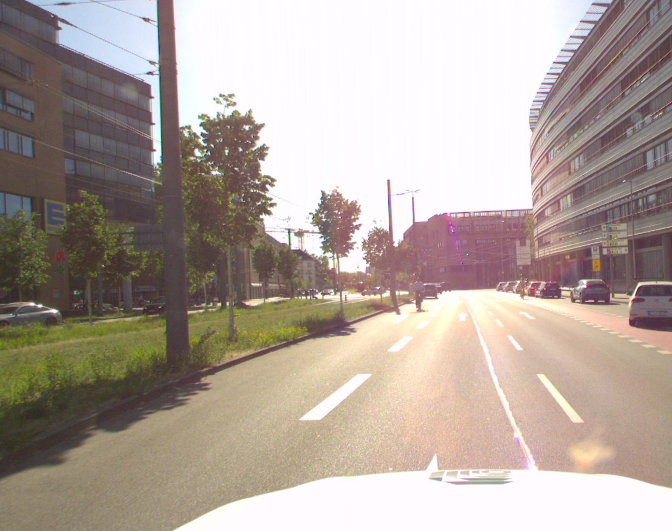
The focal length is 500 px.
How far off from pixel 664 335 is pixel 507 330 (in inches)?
179

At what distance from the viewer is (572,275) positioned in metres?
52.9

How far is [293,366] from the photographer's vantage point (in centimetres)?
1017

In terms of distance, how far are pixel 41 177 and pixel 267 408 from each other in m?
52.2

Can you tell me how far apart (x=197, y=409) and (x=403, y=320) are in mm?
14361

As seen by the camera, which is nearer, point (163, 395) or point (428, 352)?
point (163, 395)

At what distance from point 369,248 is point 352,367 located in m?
26.7

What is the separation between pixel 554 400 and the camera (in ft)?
19.5

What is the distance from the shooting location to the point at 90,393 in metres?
8.28

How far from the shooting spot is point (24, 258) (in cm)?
4008

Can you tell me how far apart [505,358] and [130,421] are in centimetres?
650

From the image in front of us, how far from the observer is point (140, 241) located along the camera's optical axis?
47.6 metres

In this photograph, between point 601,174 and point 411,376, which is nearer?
point 411,376

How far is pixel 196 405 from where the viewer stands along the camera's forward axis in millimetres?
7202

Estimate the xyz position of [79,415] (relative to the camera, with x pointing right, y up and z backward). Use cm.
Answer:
(-282, -173, -672)

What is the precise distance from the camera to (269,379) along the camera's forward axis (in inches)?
347

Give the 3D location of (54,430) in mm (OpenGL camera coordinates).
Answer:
(-2740, -1677, -5991)

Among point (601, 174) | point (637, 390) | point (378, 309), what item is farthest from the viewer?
point (601, 174)

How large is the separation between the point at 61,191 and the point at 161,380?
51561 millimetres

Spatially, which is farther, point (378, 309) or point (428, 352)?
point (378, 309)

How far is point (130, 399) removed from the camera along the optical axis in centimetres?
740

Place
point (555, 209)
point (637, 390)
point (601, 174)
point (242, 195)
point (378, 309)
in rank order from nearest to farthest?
1. point (637, 390)
2. point (242, 195)
3. point (378, 309)
4. point (601, 174)
5. point (555, 209)

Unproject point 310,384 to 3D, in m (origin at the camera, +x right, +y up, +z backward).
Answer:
(-0.32, -1.84, -8.15)
